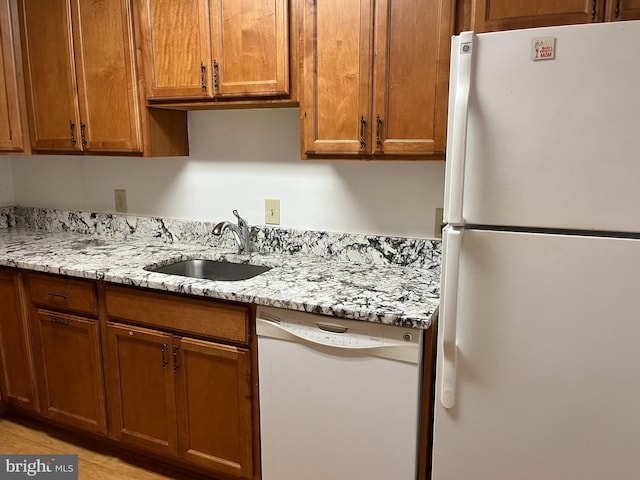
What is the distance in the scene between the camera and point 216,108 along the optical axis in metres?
2.18

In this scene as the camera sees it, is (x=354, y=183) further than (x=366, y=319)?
Yes

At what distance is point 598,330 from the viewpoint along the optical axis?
1215 mm

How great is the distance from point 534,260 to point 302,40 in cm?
111

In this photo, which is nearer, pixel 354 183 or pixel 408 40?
pixel 408 40

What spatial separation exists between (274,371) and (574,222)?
1.05 m

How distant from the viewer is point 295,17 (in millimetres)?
1766

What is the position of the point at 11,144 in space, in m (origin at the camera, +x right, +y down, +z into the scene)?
(-1.53, -0.47, 2.42)

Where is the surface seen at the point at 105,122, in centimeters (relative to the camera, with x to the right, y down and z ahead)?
(-96, -53, 218)

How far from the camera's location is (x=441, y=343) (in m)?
1.36

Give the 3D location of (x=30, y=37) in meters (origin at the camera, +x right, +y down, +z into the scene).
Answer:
(-1.36, -0.95, 2.28)

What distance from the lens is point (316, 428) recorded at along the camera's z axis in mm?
1647

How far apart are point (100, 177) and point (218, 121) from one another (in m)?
0.83

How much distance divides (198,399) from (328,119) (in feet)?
3.82

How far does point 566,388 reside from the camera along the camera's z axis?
1271mm

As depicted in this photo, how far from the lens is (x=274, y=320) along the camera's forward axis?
1.66 metres

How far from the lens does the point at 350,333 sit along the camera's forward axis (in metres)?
1.54

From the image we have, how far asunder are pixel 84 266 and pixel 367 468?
1.36 m

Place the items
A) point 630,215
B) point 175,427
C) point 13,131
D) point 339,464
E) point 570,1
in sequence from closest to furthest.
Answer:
1. point 630,215
2. point 570,1
3. point 339,464
4. point 175,427
5. point 13,131

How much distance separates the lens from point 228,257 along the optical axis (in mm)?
2232

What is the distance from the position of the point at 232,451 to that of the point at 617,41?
1.78m

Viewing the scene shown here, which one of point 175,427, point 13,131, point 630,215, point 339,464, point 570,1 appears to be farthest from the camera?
point 13,131
